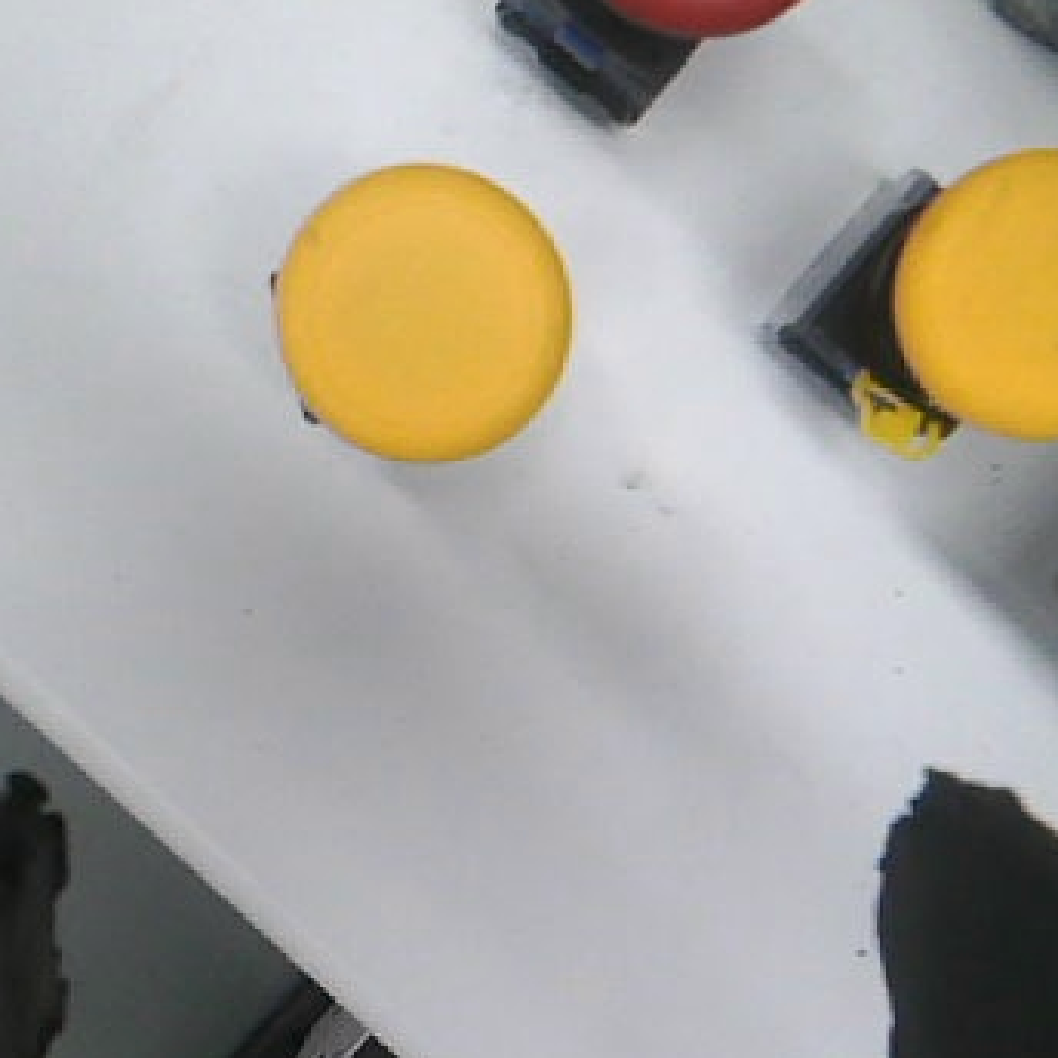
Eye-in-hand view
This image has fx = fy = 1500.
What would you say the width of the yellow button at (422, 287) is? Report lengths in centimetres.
3.7
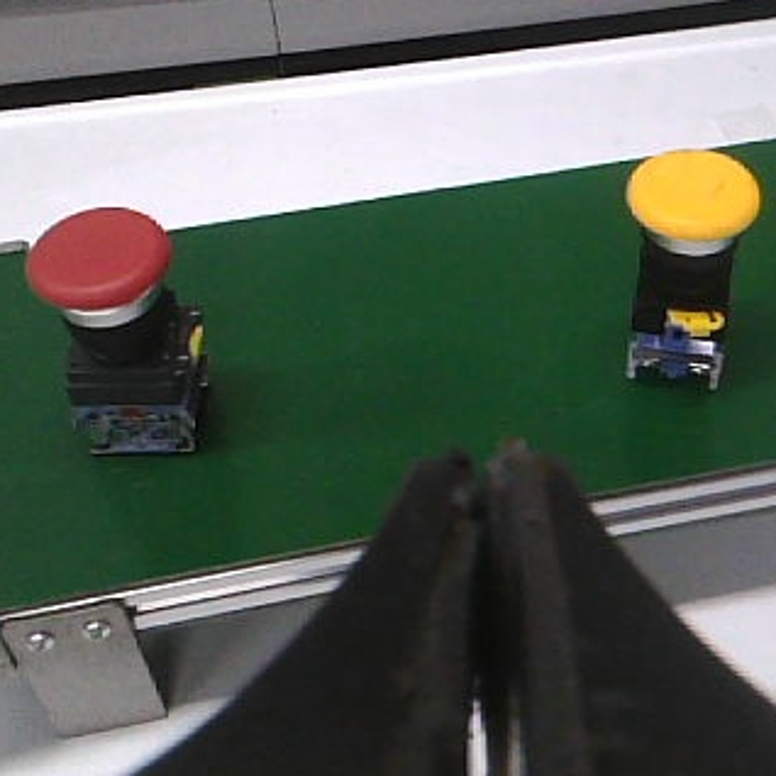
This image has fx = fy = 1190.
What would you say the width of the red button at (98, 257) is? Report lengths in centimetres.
3.7
